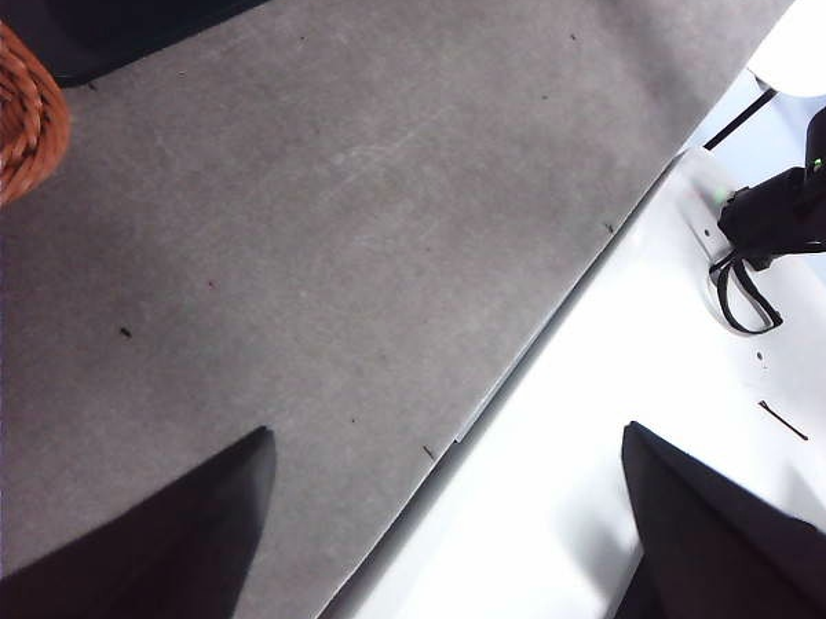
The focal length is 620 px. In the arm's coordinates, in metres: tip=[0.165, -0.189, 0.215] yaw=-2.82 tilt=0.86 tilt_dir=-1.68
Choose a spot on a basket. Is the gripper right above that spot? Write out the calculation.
Basket: at (35, 118)
Where the gripper would land: (265, 509)
Offset right in the image ≈ -0.110 m
Offset up in the image ≈ 0.124 m
Image right, in the arm's axes = (cos(yaw), sin(yaw)) = (cos(-2.82), sin(-2.82)) = (-0.949, -0.316)
Image up, in the arm's axes = (-sin(yaw), cos(yaw)) = (0.316, -0.949)
Move = offset right * image right + offset up * image up = -0.110 * (-0.949, -0.316) + 0.124 * (0.316, -0.949) = (0.144, -0.083) m
Target = tip + move = (0.165, -0.189) + (0.144, -0.083) = (0.309, -0.272) m
Distance to move = sqrt(0.144^2 + (-0.083)^2) = 0.166 m
Lined up (within 0.02 m)? 0.166 >= 0.02, so no
